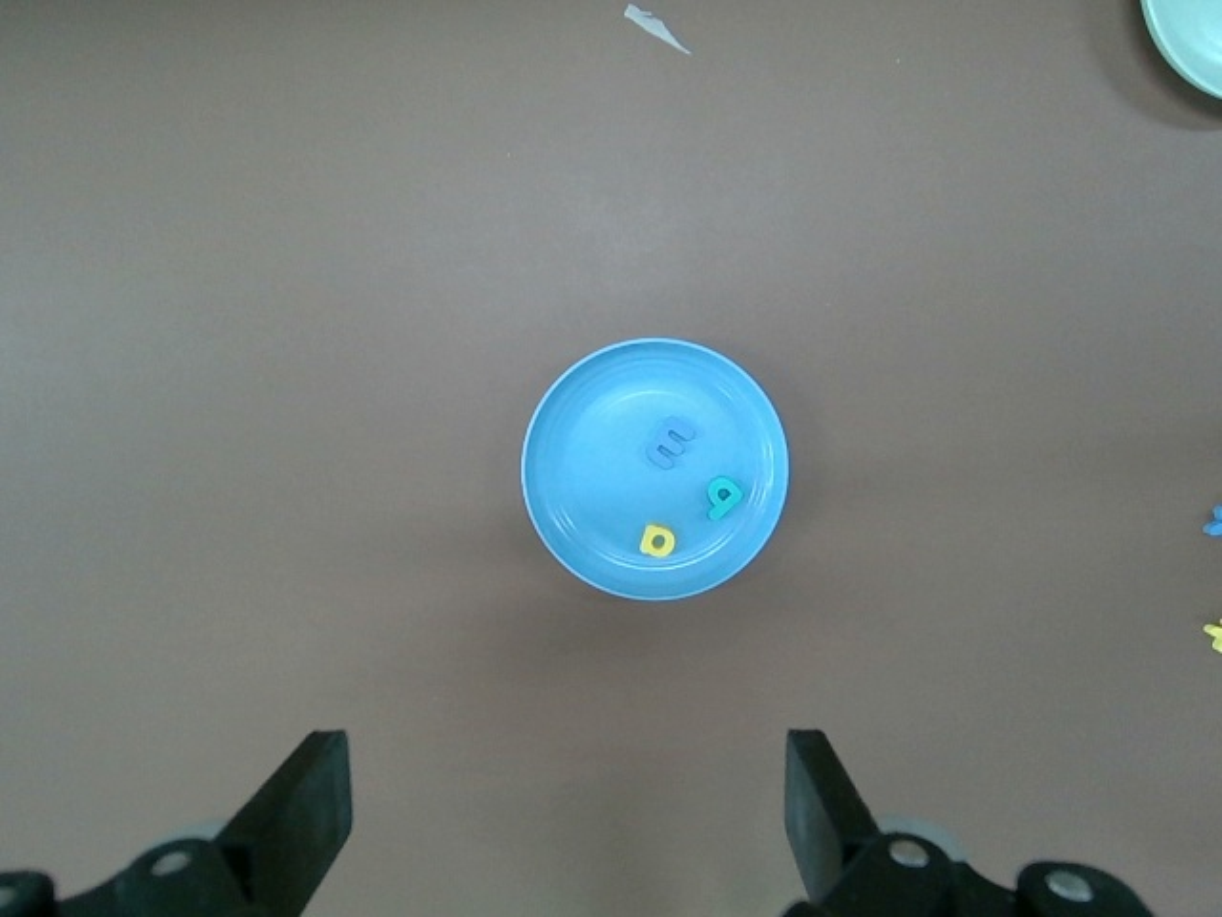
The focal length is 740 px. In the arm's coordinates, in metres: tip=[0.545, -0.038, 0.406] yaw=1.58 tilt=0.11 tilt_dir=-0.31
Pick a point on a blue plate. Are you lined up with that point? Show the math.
Blue plate: at (655, 457)
Going straight down, the gripper lands at: (620, 447)
Error right in the image: about 0.027 m
Error up in the image: about -0.008 m
Image right, in the arm's axes = (cos(yaw), sin(yaw)) = (cos(1.58), sin(1.58)) = (-0.009, 1.000)
Image up, in the arm's axes = (-sin(yaw), cos(yaw)) = (-1.000, -0.009)
Move = error right * image right + error up * image up = 0.027 * (-0.009, 1.000) + (-0.008) * (-1.000, -0.009) = (0.008, 0.027) m
Goal = tip + move = (0.545, -0.038) + (0.008, 0.027) = (0.553, -0.011) m
Length of the move = sqrt(0.008^2 + 0.027^2) = 0.028 m
Lined up (within 0.02 m)? 0.028 >= 0.02, so no
